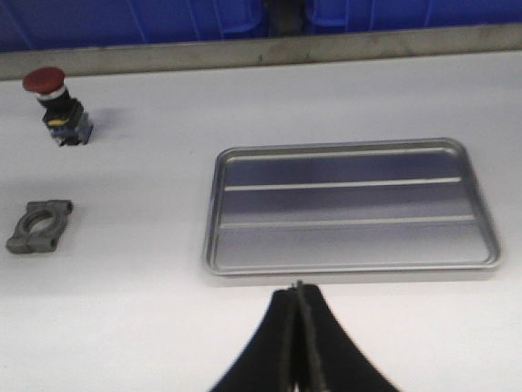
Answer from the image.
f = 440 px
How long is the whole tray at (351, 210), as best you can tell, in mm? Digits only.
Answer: 234
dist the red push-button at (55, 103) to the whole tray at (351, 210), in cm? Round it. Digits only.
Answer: 30
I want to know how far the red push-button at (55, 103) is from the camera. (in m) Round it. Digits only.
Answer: 0.43
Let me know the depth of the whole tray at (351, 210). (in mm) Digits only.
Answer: 381
